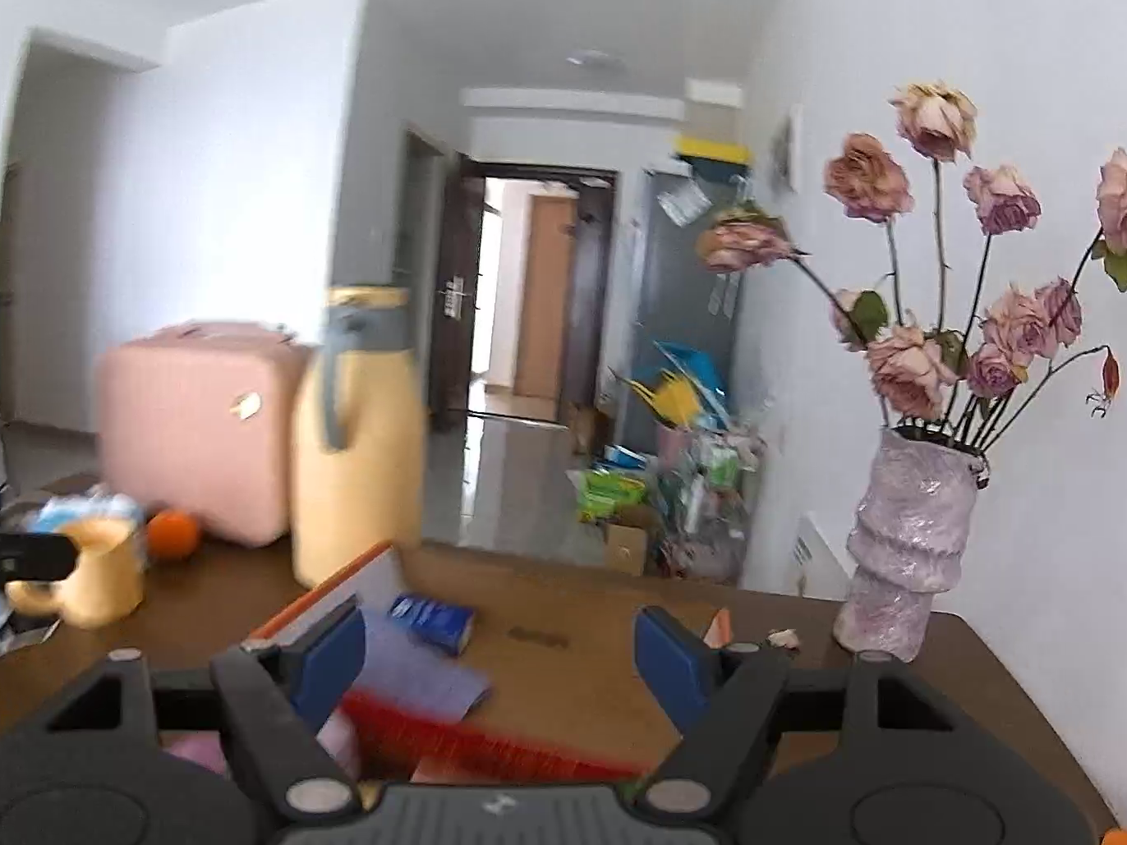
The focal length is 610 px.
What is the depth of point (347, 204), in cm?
279.0
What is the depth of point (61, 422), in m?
3.365
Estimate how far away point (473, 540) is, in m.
2.723
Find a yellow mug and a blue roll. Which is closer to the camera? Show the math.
Yellow mug: at (104, 570), depth: about 48.4 cm
Blue roll: at (434, 619), depth: about 53.9 cm
Compare the depths: 48.4 < 53.9
Closer: yellow mug
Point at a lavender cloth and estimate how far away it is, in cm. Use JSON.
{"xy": [417, 668], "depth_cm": 45.3}
